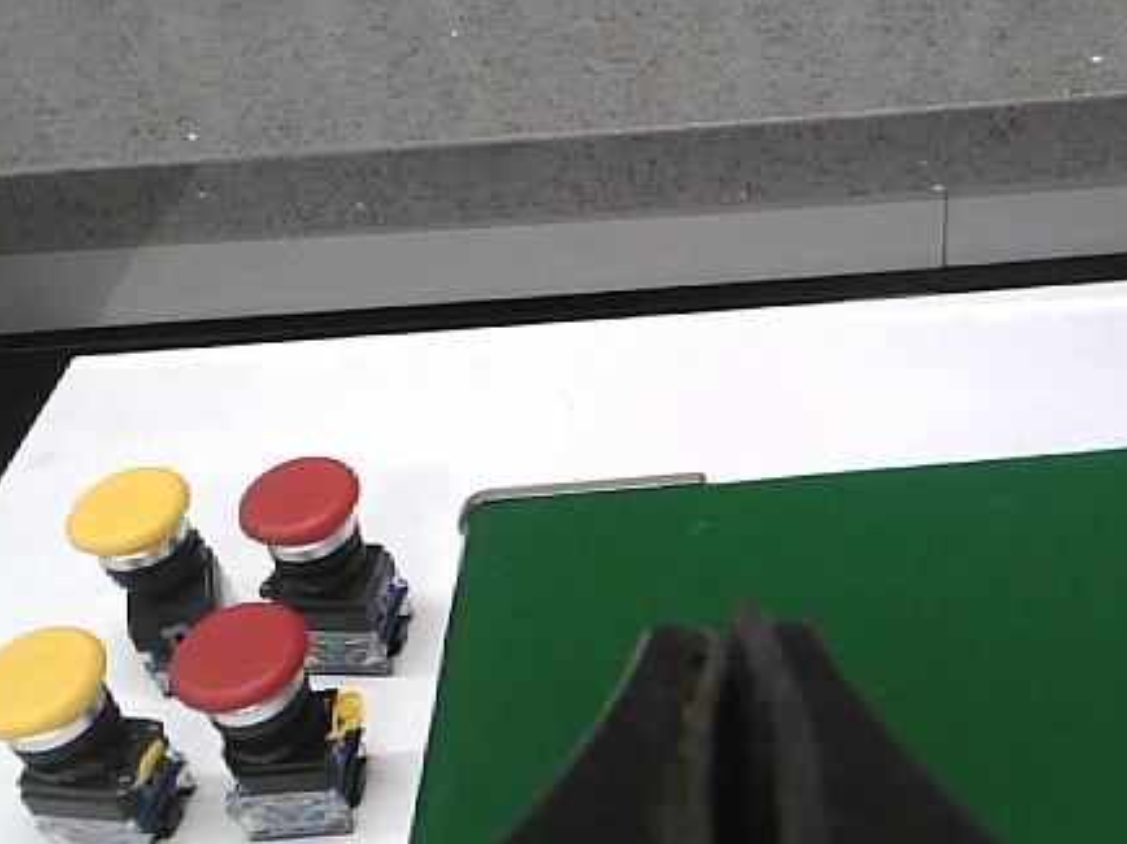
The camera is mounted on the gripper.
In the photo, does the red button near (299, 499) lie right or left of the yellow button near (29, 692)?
Right

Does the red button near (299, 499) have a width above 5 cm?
Nope

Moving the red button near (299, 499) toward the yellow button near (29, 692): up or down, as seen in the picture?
Down

